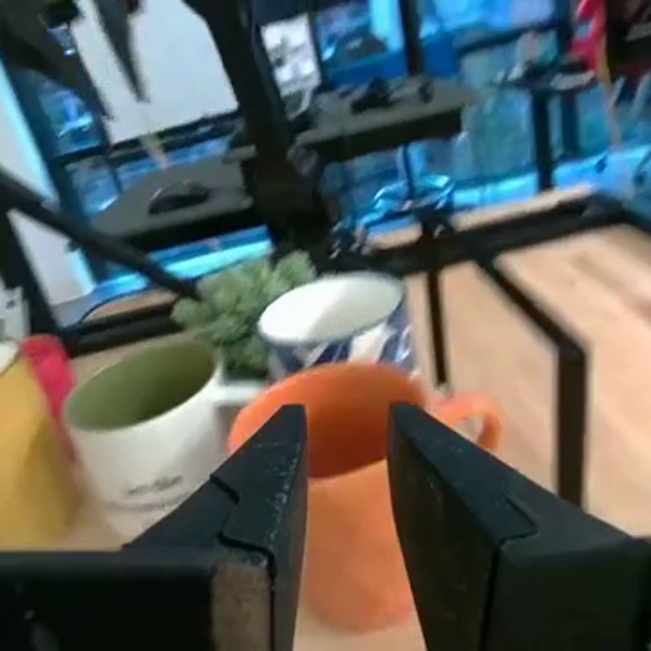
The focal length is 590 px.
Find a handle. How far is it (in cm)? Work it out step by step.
Position in the image: (467, 405)
Edge pixels: (445, 398), (502, 434)
Size in the image = sqrt((502 - 445)^2 + (434 - 398)^2) = 67 px
Real size: about 3.1 cm
Distance = focal length * real size / size in the image = 590 * 3.1 / 67 = 27.3 cm
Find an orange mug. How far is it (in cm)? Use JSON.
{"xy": [355, 584], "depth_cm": 24.4}
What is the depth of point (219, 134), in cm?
347.7
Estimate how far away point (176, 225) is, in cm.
105.0
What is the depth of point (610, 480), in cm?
36.5
